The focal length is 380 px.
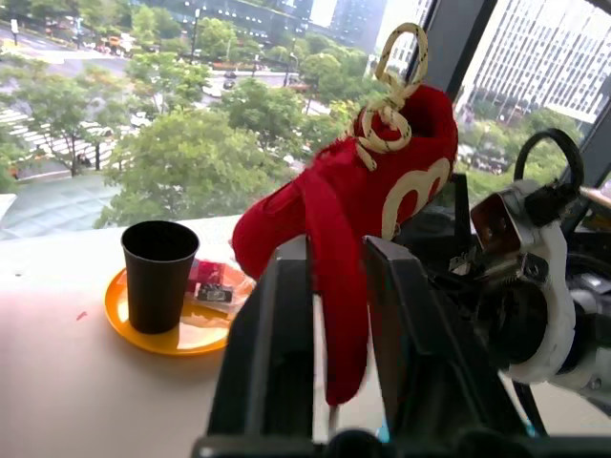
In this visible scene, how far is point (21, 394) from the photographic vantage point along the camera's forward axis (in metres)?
0.383

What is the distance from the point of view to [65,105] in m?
0.625

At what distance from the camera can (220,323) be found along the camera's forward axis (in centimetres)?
50.5

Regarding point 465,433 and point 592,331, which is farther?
point 592,331

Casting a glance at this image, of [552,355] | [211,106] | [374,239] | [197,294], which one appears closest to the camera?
[374,239]

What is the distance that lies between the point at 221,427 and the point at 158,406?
0.410 m

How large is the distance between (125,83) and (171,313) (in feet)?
1.445

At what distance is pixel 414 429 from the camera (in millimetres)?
70

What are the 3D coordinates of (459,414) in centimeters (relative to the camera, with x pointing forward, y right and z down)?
(6.3, 2.6, 3.1)

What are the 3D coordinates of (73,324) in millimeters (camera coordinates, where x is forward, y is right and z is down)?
(460, -286, 115)

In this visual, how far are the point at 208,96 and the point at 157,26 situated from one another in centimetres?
15.2

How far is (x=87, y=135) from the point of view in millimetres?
670

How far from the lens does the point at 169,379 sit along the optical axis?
432mm

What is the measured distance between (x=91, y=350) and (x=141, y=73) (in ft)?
1.598

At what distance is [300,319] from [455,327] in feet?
0.094

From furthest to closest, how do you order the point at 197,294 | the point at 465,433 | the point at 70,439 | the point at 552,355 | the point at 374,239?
the point at 197,294
the point at 70,439
the point at 552,355
the point at 374,239
the point at 465,433

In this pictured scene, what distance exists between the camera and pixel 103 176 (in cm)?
72.0

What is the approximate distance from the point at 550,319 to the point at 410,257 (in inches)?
6.43

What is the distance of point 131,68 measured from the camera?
0.659m

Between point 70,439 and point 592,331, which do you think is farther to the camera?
point 70,439

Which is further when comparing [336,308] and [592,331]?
[592,331]

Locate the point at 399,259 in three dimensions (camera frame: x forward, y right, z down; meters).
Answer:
(0.084, 0.021, 0.006)

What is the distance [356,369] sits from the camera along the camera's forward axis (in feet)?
0.320
